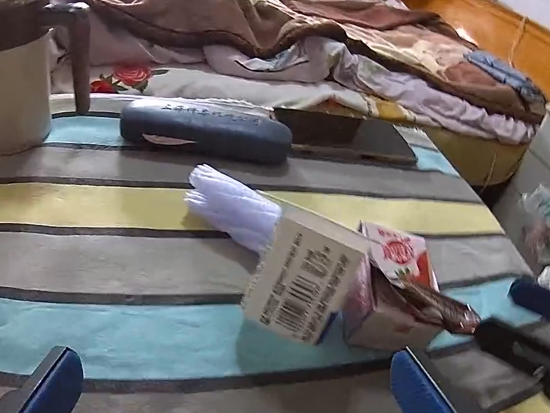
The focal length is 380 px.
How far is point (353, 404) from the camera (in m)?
0.178
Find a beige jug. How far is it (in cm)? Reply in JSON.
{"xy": [2, 26], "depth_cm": 19.6}
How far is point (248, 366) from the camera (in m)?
0.185
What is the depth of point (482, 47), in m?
1.325
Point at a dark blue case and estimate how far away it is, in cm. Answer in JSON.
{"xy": [200, 129], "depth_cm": 29.7}
